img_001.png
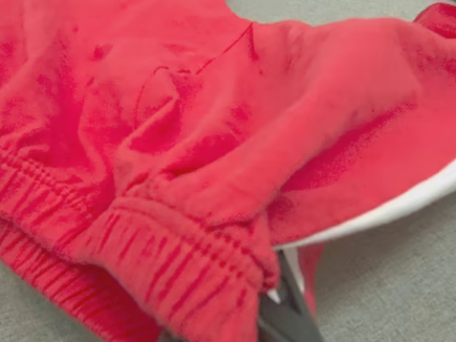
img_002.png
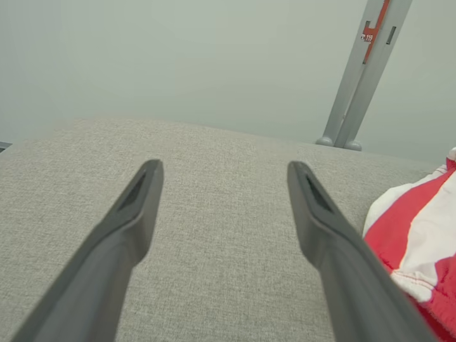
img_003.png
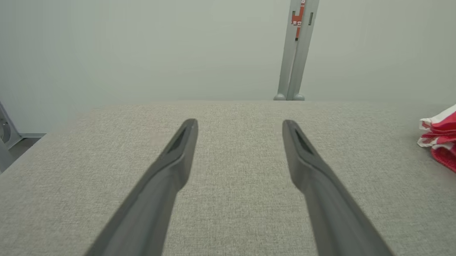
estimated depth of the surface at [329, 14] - 58 cm
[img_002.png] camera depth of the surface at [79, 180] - 30 cm
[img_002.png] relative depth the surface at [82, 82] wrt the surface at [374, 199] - 38 cm
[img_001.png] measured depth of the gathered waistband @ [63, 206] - 14 cm
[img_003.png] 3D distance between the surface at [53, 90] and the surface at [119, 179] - 67 cm
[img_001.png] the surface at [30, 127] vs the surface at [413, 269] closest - The surface at [30, 127]
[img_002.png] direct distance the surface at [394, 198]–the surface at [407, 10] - 47 cm
